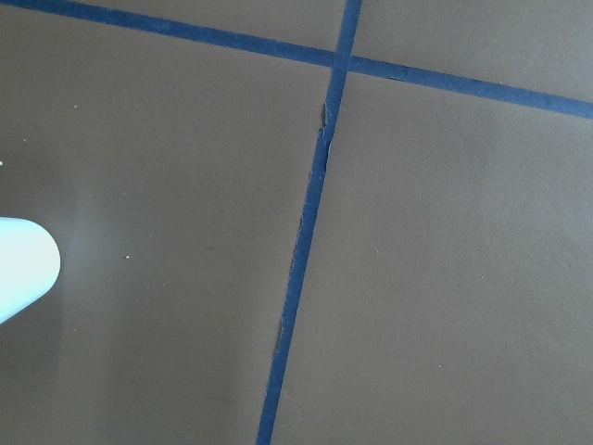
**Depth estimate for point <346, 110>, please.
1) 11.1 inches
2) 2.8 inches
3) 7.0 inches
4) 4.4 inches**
1) 11.1 inches

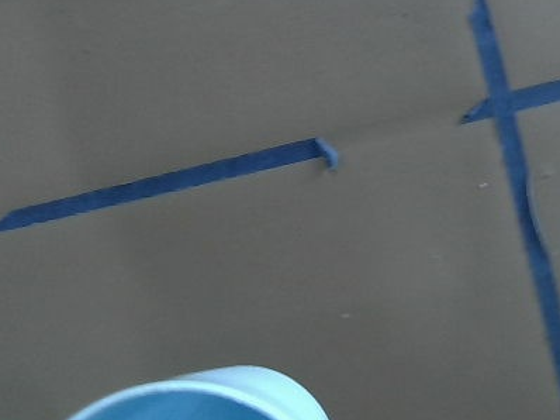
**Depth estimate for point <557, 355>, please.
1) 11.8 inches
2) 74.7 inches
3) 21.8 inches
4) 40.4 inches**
1) 11.8 inches

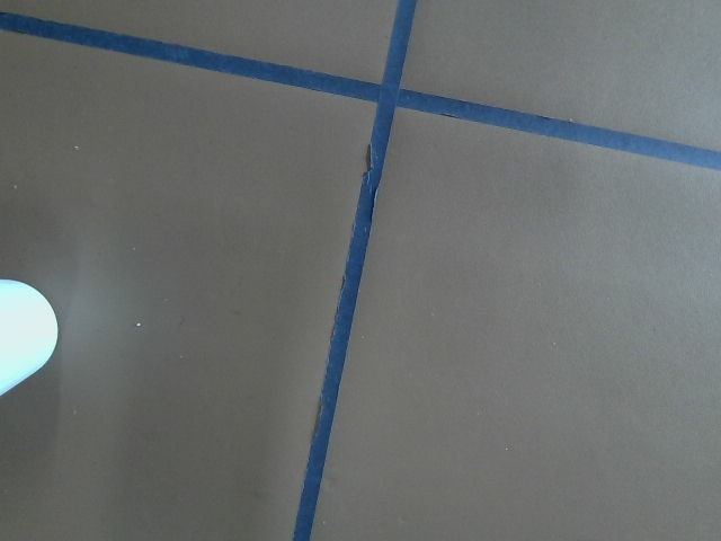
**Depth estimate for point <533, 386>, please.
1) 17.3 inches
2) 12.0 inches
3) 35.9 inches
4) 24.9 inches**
2) 12.0 inches

